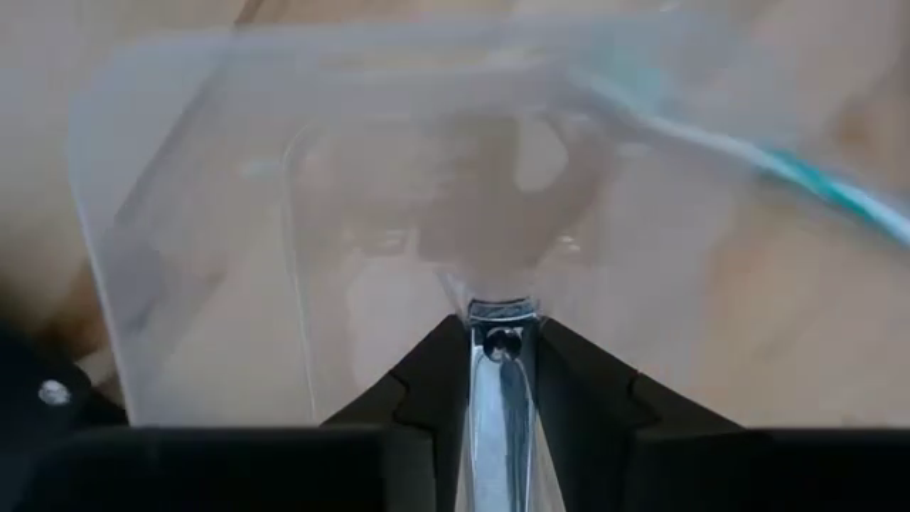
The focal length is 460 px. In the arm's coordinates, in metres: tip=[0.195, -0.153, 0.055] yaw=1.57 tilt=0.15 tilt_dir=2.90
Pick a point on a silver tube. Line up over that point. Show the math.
Silver tube: at (498, 406)
Going straight down, the gripper lands at: (501, 340)
Gap right in the image ≈ -0.001 m
Gap up in the image ≈ -0.014 m
Image right, in the arm's axes = (cos(yaw), sin(yaw)) = (cos(1.57), sin(1.57)) = (0.001, 1.000)
Image up, in the arm's axes = (-sin(yaw), cos(yaw)) = (-1.000, 0.001)
Move = gap right × image right + gap up × image up = -0.001 × (0.001, 1.000) + (-0.014) × (-1.000, 0.001) = (0.014, -0.001) m
New position = tip + move = (0.195, -0.153) + (0.014, -0.001) = (0.209, -0.154) m
Length of the move = √(0.014² + (-0.001)²) = 0.014 m
Lined up already (within 0.02 m)? 0.014 < 0.02, so yes
